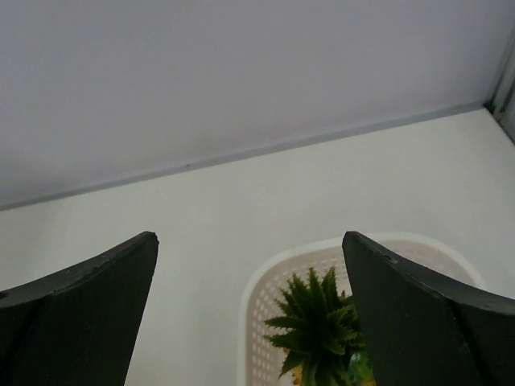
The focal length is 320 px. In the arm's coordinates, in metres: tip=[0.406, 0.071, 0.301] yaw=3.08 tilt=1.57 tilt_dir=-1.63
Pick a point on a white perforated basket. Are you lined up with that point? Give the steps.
White perforated basket: pixel (260, 359)
Spot straight below the gripper: (291, 320)
Error right in the picture ≈ -0.052 m
Error up in the picture ≈ -0.001 m
Picture right, in the arm's axes = (cos(yaw), sin(yaw)) = (cos(3.08), sin(3.08)) = (-0.998, 0.062)
Picture up, in the arm's axes = (-sin(yaw), cos(yaw)) = (-0.062, -0.998)
Move = error right × picture right + error up × picture up = -0.052 × (-0.998, 0.062) + (-0.001) × (-0.062, -0.998) = (0.052, -0.002) m
Target = tip + move = (0.406, 0.071) + (0.052, -0.002) = (0.458, 0.069) m
Distance to move = √(0.052² + (-0.002)²) = 0.052 m
Lined up (within 0.02 m)? 0.052 ≥ 0.02, so no
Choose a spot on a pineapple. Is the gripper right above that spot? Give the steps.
Pineapple: pixel (323, 335)
Spot straight below the gripper: (291, 320)
Error right in the picture ≈ 0.022 m
Error up in the picture ≈ -0.011 m
Picture right, in the arm's axes = (cos(yaw), sin(yaw)) = (cos(3.08), sin(3.08)) = (-0.998, 0.062)
Picture up, in the arm's axes = (-sin(yaw), cos(yaw)) = (-0.062, -0.998)
Move = error right × picture right + error up × picture up = 0.022 × (-0.998, 0.062) + (-0.011) × (-0.062, -0.998) = (-0.021, 0.012) m
Target = tip + move = (0.406, 0.071) + (-0.021, 0.012) = (0.385, 0.083) m
Distance to move = √((-0.021)² + 0.012²) = 0.024 m
Lined up (within 0.02 m)? 0.024 ≥ 0.02, so no
